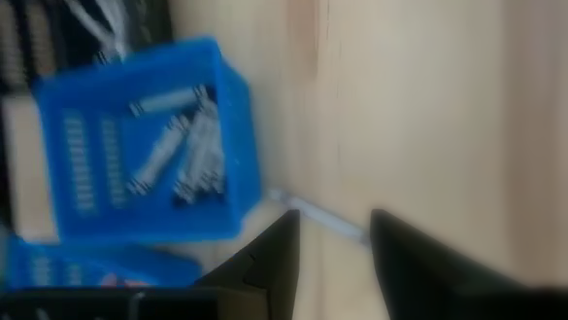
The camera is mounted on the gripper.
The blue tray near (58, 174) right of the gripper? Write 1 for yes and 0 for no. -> 0
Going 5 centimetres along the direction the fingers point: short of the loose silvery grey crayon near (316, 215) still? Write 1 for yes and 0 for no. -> 1
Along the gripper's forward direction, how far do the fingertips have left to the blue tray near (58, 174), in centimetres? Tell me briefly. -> Approximately 11 centimetres.
